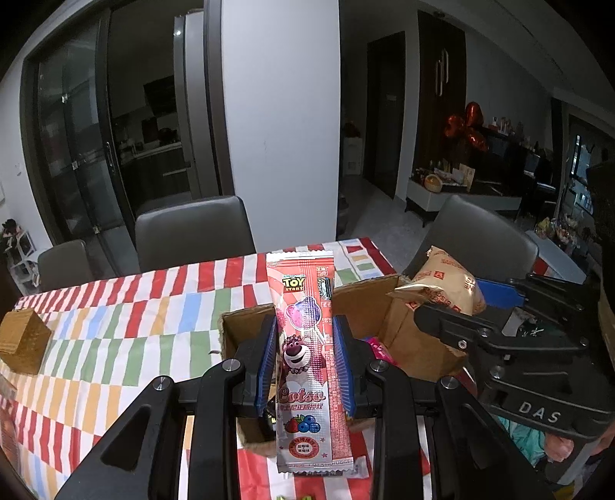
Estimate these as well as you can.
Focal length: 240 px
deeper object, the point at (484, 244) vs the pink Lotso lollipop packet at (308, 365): The point at (484, 244)
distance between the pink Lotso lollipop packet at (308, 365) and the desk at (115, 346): 18.7 inches
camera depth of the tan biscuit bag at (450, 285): 4.4 inches
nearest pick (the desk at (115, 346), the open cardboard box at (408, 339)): The open cardboard box
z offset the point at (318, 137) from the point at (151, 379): 32.4 inches
